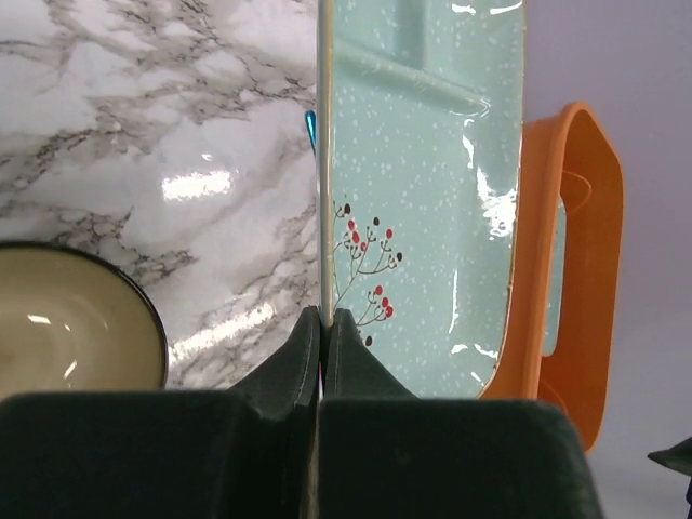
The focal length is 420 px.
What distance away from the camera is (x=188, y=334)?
1.033 feet

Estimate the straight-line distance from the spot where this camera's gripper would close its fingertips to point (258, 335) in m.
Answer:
0.226

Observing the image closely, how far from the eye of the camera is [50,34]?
0.245m

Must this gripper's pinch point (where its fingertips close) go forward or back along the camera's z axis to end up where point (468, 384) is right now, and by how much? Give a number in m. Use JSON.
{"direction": "forward", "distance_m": 0.063}

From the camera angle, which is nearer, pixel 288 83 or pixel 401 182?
pixel 401 182

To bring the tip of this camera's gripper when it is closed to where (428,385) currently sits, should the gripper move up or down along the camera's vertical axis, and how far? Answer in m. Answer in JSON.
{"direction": "down", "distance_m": 0.038}

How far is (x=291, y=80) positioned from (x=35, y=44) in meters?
0.188

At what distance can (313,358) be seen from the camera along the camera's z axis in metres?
0.098

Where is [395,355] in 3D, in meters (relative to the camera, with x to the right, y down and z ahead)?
(0.020, 0.039, 0.184)

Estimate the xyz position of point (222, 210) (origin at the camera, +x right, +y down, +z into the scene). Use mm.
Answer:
(-99, -42, 330)

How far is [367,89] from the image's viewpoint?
0.522 ft

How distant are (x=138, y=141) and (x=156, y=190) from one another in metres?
0.034

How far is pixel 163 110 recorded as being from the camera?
0.962 ft

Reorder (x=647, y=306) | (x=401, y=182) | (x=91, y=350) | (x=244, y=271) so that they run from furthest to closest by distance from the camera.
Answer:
1. (x=647, y=306)
2. (x=244, y=271)
3. (x=91, y=350)
4. (x=401, y=182)

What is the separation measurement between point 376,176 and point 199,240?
0.196 meters

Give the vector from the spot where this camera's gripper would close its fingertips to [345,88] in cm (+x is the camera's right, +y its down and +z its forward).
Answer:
(0.5, -8.3, 0.3)

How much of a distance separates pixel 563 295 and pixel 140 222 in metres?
0.567

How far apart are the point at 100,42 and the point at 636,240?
70.9 centimetres

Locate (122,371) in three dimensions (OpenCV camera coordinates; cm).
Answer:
(-13.0, 6.1, 24.2)

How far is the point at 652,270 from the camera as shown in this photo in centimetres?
63.4

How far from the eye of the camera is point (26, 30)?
237mm

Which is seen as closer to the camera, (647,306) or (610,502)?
(647,306)

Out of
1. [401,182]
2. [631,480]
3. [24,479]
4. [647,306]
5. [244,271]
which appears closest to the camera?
[24,479]

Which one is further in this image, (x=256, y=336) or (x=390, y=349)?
(x=256, y=336)

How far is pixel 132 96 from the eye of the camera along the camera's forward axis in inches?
10.95

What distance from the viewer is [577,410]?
1.860ft

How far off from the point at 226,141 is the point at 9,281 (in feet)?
0.586
